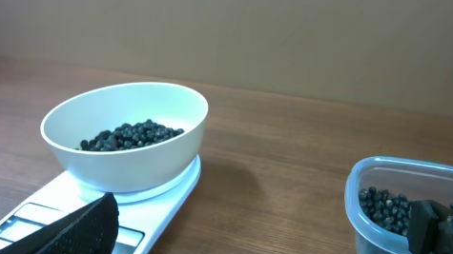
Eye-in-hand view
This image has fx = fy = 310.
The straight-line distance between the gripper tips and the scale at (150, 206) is 264 mm.
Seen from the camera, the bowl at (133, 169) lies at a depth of 281 mm.
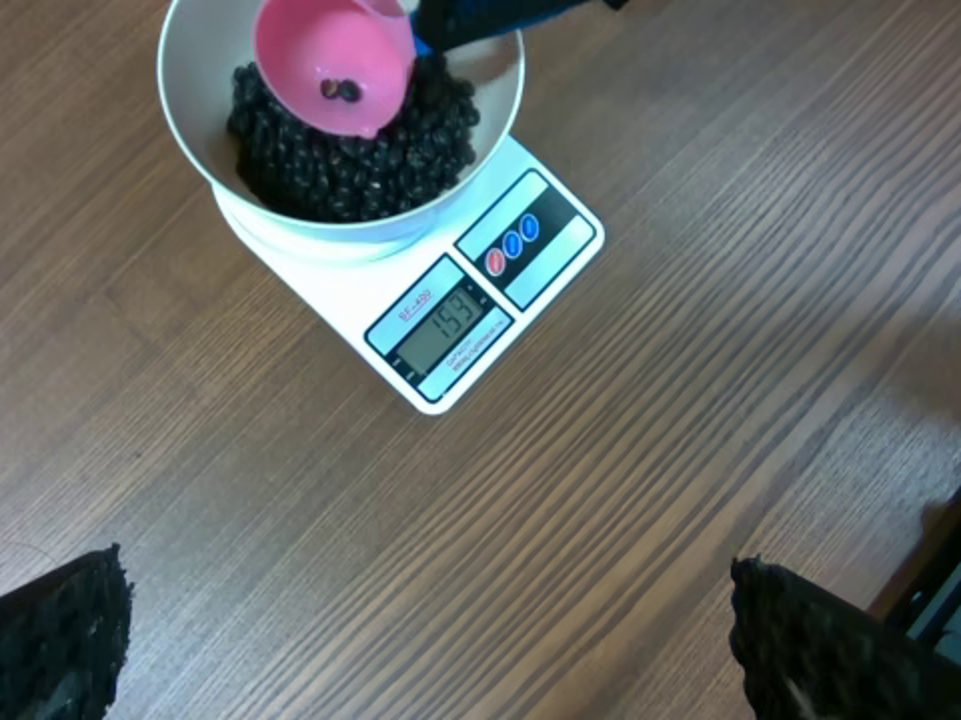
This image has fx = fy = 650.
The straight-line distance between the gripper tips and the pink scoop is 267 mm.
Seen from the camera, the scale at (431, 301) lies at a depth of 361 mm.
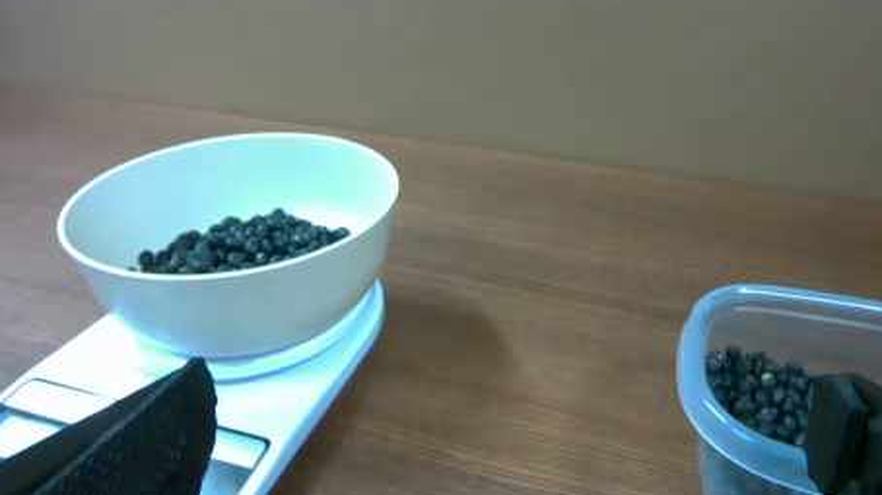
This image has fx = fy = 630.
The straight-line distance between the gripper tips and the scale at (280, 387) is 264 mm.
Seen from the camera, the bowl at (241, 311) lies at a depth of 281 mm.
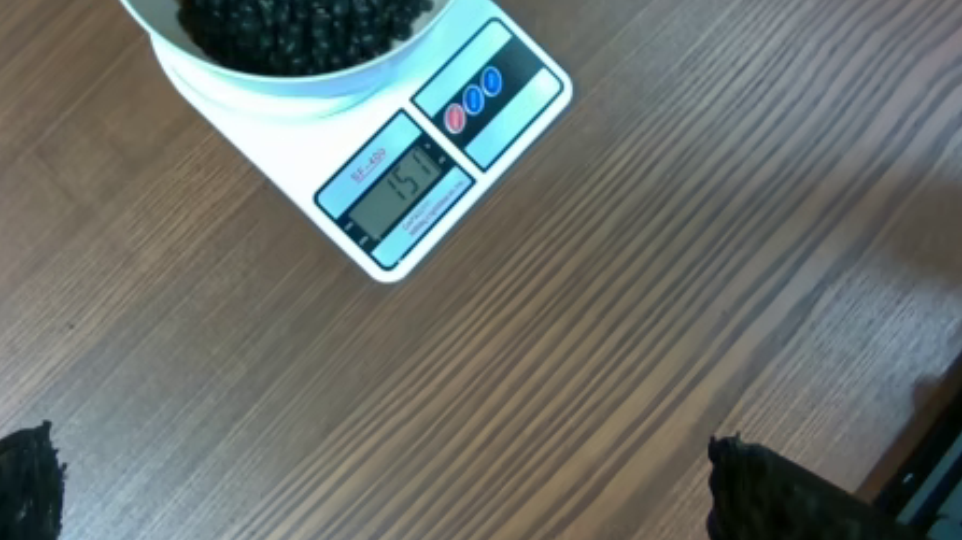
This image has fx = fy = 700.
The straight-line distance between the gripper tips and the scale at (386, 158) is 274 mm.
